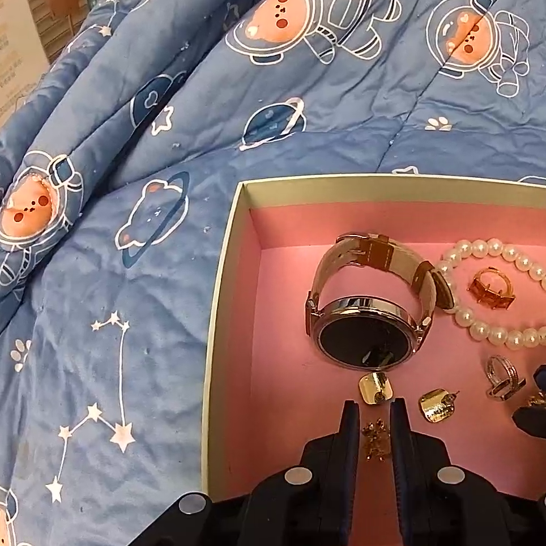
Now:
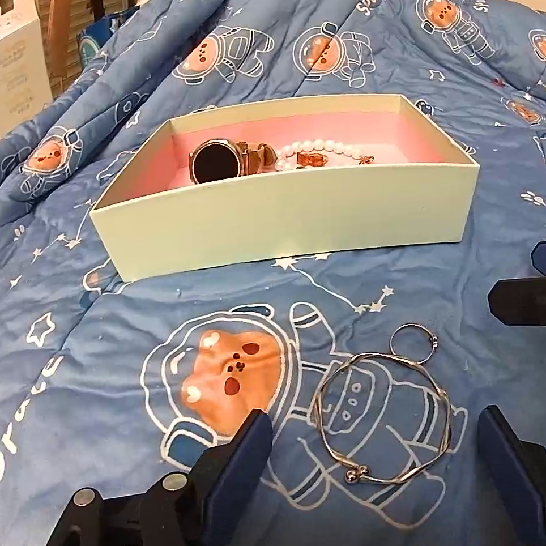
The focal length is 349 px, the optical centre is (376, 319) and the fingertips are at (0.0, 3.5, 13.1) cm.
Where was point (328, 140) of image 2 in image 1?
[507, 245]
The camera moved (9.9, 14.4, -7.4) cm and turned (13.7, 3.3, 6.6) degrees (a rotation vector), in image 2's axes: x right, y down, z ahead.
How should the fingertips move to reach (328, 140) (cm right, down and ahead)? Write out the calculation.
Match in image 1: (507, 245)
Lens distortion: too large to triangulate
Estimated depth ≈ 26.0 cm
Right of the camera ≈ -4.0 cm
Down from the camera ≈ -14.9 cm
Offset = (right, down, depth) - fingertips = (-4.0, -14.9, 26.0) - (0.0, 3.5, 13.1) = (-4.0, -18.4, 12.9) cm
If I closed now, would that point be between the fingertips? no
